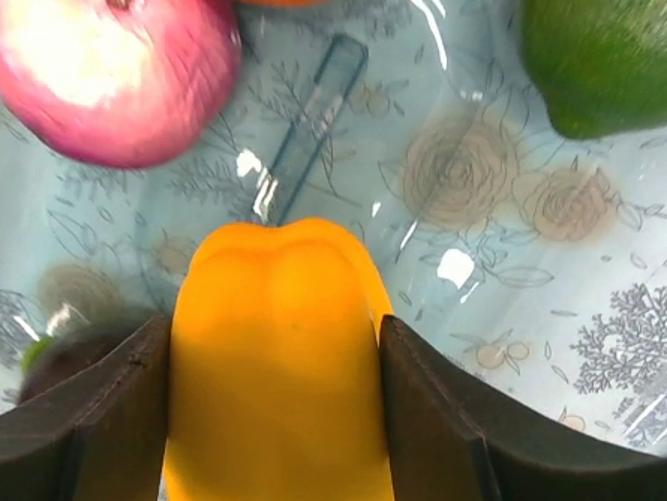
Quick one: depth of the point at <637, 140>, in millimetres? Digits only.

209

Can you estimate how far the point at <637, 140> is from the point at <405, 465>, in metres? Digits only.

0.151

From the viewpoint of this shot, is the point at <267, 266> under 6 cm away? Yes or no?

No.

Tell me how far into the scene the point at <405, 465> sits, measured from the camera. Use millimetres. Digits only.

118

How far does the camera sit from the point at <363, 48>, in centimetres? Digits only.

20.8

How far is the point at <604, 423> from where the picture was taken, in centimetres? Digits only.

24.8

